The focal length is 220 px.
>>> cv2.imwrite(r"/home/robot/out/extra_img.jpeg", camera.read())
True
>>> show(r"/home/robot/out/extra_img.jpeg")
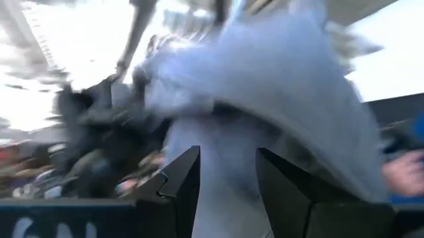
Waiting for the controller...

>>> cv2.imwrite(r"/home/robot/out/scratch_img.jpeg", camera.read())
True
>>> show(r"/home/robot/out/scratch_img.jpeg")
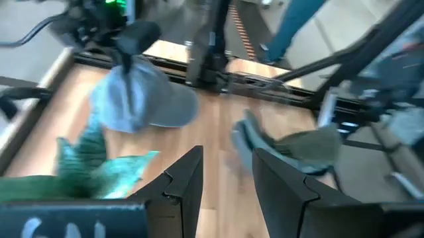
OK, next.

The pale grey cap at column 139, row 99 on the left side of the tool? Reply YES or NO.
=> YES
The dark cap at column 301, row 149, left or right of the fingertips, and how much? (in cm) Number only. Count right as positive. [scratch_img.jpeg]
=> 17
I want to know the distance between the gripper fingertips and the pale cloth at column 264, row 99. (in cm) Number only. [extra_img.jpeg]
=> 3
